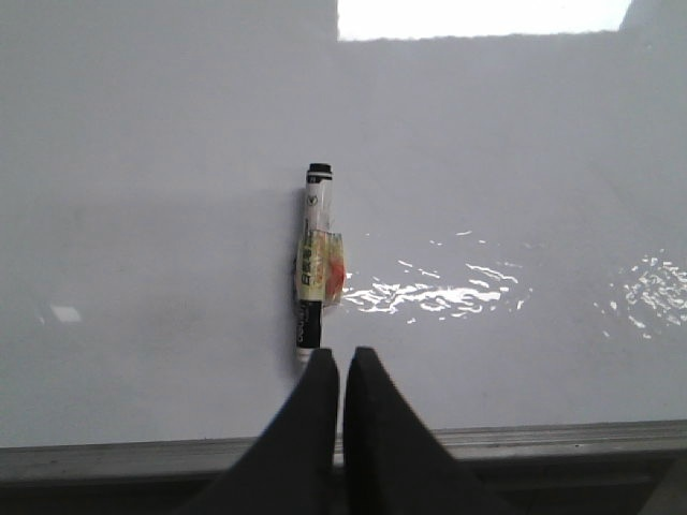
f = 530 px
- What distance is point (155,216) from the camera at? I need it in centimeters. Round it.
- 32 centimeters.
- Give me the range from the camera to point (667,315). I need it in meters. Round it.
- 0.34 meters.
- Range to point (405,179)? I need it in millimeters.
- 332 millimeters.
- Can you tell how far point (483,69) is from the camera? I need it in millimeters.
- 339 millimeters.
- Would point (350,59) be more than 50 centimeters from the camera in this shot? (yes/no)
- No.
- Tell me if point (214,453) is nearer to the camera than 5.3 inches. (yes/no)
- No.
